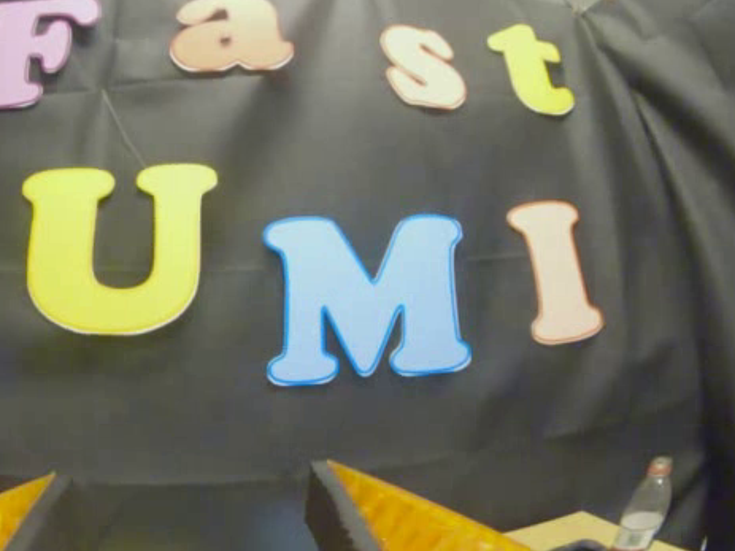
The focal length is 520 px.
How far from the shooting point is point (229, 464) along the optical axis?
75.6 centimetres

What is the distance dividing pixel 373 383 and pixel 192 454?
32.6cm

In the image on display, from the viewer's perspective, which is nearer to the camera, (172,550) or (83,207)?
(172,550)

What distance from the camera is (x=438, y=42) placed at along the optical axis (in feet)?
3.696

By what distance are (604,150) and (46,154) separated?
1.277m

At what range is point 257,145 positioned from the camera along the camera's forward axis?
0.908 metres

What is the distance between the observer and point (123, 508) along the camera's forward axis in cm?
52.2

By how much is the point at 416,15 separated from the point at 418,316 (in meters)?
0.841

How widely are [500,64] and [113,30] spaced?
0.939 m

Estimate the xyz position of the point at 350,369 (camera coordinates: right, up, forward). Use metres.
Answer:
(-0.023, -0.177, 0.847)

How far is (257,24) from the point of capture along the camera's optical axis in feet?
3.282

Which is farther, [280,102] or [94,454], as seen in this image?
[280,102]

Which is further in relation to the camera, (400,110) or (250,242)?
(400,110)

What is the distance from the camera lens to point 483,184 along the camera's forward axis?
104.0cm

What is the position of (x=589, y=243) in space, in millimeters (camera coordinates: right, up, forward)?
(513, 67, 1072)

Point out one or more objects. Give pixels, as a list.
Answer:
- bottle [642, 512]

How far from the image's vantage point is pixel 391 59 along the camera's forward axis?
106.1 centimetres

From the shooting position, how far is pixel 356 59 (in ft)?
3.395
